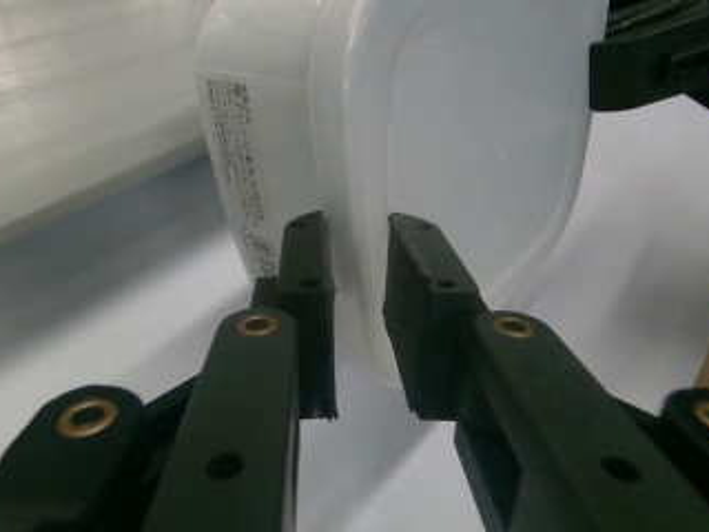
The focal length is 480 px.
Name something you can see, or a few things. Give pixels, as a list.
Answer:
- small printed label (238, 142)

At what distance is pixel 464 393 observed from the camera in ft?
0.266

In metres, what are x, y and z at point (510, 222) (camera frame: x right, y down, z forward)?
(0.057, -0.016, 0.182)

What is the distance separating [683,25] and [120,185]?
205 millimetres

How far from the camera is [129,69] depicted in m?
0.233

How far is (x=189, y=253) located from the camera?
0.202 m

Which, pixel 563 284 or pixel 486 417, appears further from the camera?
pixel 563 284

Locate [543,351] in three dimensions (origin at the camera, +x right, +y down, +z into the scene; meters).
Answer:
(0.027, 0.012, 0.070)

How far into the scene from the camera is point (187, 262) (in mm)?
199

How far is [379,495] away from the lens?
0.554 ft

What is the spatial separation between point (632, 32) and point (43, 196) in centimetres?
21.4

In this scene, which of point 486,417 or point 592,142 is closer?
point 486,417

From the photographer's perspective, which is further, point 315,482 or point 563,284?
point 563,284

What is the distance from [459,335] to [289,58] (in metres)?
0.073

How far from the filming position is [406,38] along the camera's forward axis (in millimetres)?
110

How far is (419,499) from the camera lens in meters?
0.172

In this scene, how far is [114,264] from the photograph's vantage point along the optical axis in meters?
0.189

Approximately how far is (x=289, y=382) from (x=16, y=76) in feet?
0.771
